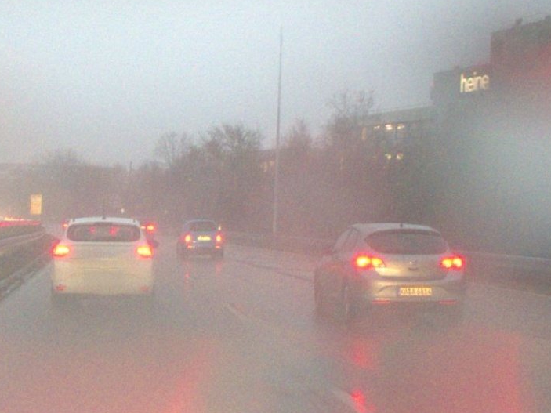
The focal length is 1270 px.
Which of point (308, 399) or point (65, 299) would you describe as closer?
point (308, 399)

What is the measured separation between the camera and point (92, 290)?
63.8 ft

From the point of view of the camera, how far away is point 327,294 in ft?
59.1

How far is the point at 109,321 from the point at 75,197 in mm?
1918

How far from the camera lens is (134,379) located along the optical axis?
19584 millimetres

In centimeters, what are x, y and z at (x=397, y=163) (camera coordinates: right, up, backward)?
(171, 58, -1808)

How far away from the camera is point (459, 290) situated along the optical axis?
59.3 feet

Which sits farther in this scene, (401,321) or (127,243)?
(127,243)

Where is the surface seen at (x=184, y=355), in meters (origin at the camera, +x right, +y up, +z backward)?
(-1.41, -2.20, -19.54)

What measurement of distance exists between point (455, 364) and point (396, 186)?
252 cm

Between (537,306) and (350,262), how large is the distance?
262 cm

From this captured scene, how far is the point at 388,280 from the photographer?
18.0 m

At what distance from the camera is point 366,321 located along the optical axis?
17.9 meters

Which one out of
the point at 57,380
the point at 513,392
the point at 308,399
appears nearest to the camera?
the point at 308,399

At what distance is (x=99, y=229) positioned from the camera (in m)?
19.6

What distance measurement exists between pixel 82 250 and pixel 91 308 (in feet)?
2.87

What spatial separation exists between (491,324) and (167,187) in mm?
5386

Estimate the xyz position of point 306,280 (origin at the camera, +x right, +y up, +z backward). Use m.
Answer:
(0.44, -1.00, -18.09)

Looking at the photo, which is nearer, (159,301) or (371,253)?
(371,253)

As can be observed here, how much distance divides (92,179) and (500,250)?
20.6ft

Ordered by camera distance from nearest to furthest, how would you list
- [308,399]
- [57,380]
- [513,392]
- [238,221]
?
[308,399], [513,392], [57,380], [238,221]

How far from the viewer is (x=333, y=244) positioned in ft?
59.7

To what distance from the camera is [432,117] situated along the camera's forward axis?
1797 centimetres
